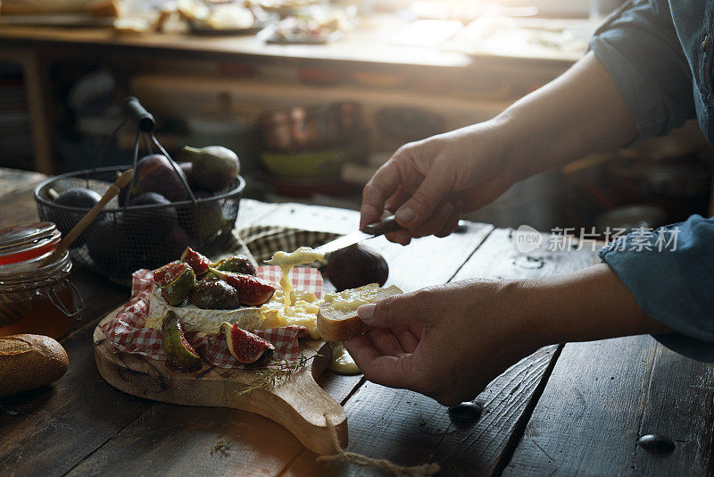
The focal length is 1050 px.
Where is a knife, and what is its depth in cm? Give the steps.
Location: (361, 235)
Edges: (315, 251), (396, 222)
Span in pixels = sqrt((396 - 315)^2 + (251 - 222)^2) = 86 px
Physical span ≈ 9.9 cm
Distance = focal length * physical span / span in pixels = 1050 * 9.9 / 86 = 120.9 cm
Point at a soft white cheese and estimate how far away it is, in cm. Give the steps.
Location: (200, 315)
Edges: (149, 311), (261, 322)
Span in pixels = sqrt((261 - 149)^2 + (322 - 311)^2) = 113 px
Physical span ≈ 11.2 cm
Distance = focal length * physical span / span in pixels = 1050 * 11.2 / 113 = 104.1 cm
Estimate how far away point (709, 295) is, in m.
0.919
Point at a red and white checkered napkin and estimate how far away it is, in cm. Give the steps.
Location: (205, 345)
Edges: (102, 330), (321, 293)
Span in pixels = sqrt((321 - 102)^2 + (330 - 293)^2) = 222 px
Physical span ≈ 22.3 cm
Distance = focal length * physical span / span in pixels = 1050 * 22.3 / 222 = 105.5 cm
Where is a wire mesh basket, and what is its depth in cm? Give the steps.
Location: (138, 223)
Edges: (38, 213), (235, 221)
Span in pixels = sqrt((235 - 38)^2 + (221 - 213)^2) = 197 px
Physical span ≈ 22.6 cm
Distance = focal length * physical span / span in pixels = 1050 * 22.6 / 197 = 120.5 cm
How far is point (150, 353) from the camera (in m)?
1.039
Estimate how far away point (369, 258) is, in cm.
118.7
